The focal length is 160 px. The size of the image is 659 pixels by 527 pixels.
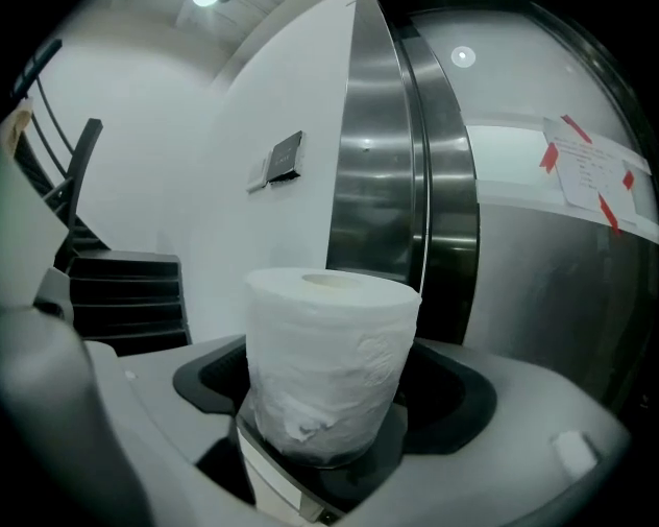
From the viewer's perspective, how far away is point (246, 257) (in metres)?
0.346

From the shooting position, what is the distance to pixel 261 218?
0.316 metres

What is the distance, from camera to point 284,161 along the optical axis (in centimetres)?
26.0

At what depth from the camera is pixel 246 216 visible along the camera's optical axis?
35.9 cm

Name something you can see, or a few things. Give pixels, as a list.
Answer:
- roll (330, 357)

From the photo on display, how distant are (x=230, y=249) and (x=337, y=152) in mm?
376

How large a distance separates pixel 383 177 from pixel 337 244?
0.236 ft

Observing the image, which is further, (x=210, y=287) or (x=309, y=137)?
(x=210, y=287)

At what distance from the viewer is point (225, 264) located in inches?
16.68

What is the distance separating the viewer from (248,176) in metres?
0.362

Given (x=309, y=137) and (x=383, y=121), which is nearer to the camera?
(x=383, y=121)

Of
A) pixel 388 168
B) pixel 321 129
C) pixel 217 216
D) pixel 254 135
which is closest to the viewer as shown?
pixel 388 168

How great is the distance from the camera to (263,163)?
31.4 centimetres

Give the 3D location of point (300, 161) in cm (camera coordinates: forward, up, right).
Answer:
(24.9, 18.2, -5.1)

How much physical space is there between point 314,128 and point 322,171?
0.362 feet

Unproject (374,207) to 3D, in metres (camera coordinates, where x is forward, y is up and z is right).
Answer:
(0.125, 0.047, 0.038)

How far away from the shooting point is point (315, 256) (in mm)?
225

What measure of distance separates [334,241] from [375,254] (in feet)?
0.140
